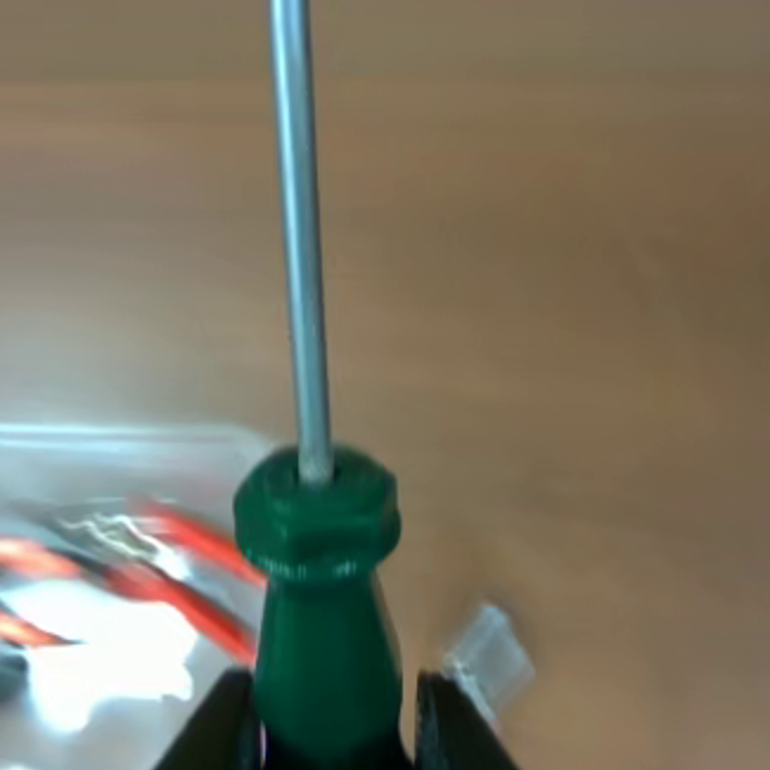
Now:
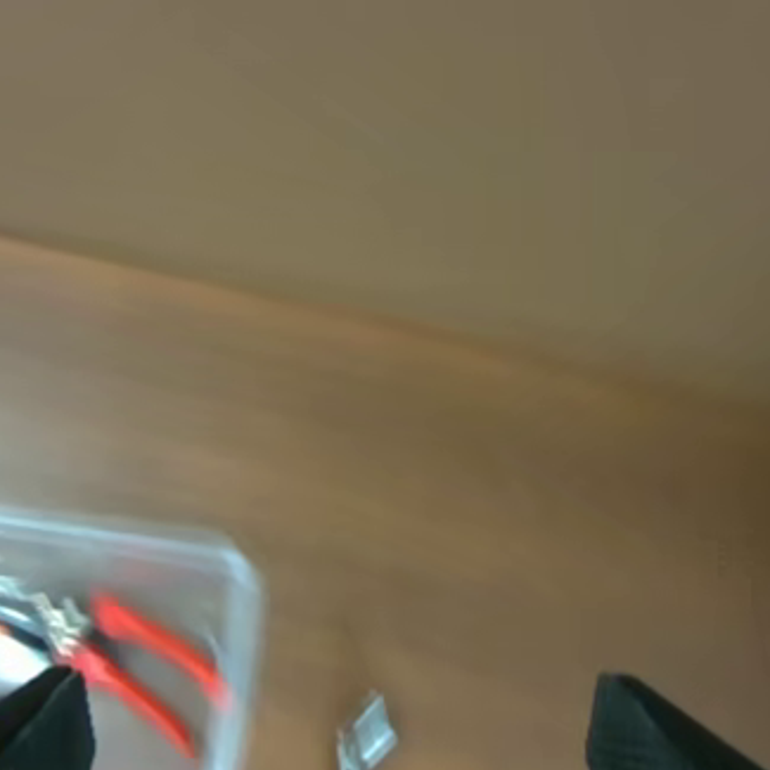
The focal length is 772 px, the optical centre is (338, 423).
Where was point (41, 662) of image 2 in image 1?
[101, 591]
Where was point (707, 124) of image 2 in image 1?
out of view
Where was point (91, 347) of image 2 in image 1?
[112, 209]
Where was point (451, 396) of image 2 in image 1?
[573, 203]
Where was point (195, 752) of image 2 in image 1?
hidden
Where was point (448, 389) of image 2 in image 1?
[569, 194]
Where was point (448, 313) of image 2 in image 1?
[561, 88]
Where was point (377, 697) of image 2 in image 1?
[503, 610]
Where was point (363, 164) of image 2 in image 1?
out of view
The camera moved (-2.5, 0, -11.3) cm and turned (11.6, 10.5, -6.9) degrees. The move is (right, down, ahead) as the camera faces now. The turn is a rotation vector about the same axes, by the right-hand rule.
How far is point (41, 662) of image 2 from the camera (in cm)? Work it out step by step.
In image 1: (101, 591)
Lens distortion: small
Corrected for the turn = (101, 591) rotated by (-11.6, -10.5, 6.9) degrees = (-121, 742)
Shift in x = -121 - 41 = -162 px
Pixels from centre = -121 - 338 = -459 px
Depth = (focal length × move right - pixels from centre × move ahead) / shift = (772 × (-2.5) - (-459) × (-11.3)) / (-162) = (-1930 - 5186.7) / (-162) = -7116.7 / (-162) = 43.9 cm
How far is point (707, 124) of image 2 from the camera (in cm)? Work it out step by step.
In image 1: out of view, so can't triangulate
Depth ≈ 38.9 cm
